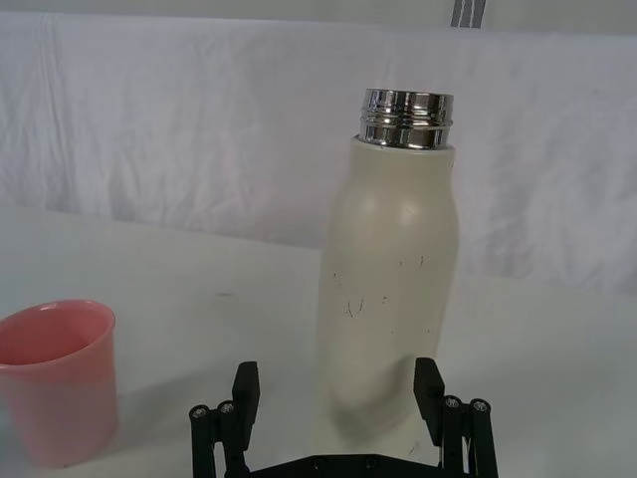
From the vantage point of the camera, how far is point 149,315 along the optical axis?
1.329 feet

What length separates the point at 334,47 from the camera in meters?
0.542

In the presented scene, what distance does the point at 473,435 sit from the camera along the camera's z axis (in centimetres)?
13.7

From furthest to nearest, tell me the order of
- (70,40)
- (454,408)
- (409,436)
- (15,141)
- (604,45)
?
(15,141) > (70,40) > (604,45) > (409,436) > (454,408)

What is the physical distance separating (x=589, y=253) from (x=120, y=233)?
71.3 centimetres

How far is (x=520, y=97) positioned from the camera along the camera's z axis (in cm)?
51.7

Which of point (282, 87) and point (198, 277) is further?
point (282, 87)

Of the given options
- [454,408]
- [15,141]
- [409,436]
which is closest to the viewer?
[454,408]

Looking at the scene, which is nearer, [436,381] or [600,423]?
[436,381]

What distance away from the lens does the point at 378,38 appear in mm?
527

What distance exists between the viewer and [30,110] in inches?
26.41

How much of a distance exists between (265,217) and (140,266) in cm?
21.2

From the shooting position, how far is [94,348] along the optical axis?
22.3cm

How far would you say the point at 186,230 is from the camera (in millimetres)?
690

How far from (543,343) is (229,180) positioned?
49.3 centimetres

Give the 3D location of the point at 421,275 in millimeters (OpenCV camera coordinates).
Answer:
(43, 13, 170)

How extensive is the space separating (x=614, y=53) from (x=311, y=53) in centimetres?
38.7

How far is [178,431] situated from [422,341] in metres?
0.191

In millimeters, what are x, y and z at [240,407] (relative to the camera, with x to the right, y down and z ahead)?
(-31, 62, 149)

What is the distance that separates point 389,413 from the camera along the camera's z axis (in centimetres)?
20.1

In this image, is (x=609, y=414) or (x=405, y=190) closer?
(x=405, y=190)

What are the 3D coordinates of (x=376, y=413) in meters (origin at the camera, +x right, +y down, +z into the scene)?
(0.028, 0.086, 0.200)
